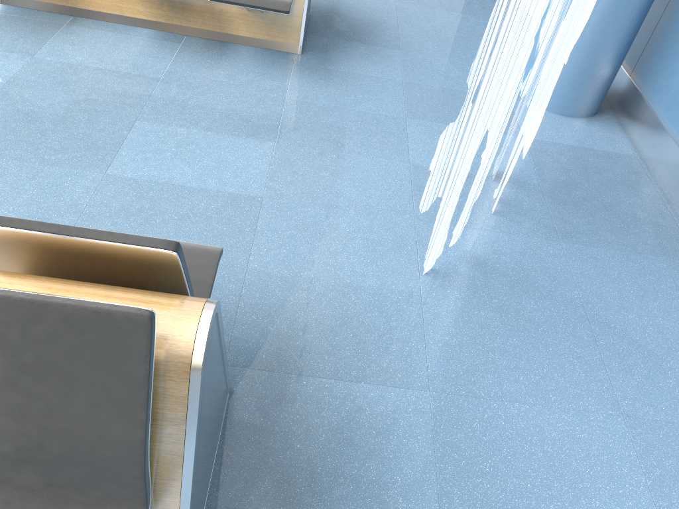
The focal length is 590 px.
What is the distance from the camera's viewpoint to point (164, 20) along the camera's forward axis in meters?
3.90

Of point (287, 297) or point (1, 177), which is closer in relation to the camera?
point (287, 297)

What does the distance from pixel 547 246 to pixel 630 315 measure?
1.61 feet

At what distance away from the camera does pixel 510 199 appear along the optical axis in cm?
311

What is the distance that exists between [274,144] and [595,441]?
2.06 m

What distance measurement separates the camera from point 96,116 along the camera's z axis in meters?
3.07

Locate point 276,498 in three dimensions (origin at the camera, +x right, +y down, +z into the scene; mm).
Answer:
(-187, 729, 1754)

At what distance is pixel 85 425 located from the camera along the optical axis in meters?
1.13

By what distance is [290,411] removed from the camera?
1977 mm

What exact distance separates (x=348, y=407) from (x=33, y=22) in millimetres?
3272

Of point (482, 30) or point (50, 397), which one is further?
point (482, 30)

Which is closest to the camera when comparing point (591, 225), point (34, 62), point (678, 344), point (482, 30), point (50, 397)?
point (50, 397)

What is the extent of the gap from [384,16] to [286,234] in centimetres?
287

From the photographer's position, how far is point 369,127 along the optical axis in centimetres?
342

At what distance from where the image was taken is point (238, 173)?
2903 mm

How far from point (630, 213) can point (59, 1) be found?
3.75 metres

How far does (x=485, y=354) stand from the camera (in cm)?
230

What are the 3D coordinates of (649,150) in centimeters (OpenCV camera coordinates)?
(190, -64, 361)

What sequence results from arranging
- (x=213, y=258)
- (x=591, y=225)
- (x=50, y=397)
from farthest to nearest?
(x=591, y=225) > (x=213, y=258) > (x=50, y=397)

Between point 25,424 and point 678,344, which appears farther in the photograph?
point 678,344

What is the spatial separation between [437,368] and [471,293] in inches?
18.3

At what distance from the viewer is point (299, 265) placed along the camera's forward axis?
8.19 ft

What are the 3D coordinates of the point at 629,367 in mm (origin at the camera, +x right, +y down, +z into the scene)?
(1168, 455, 2367)
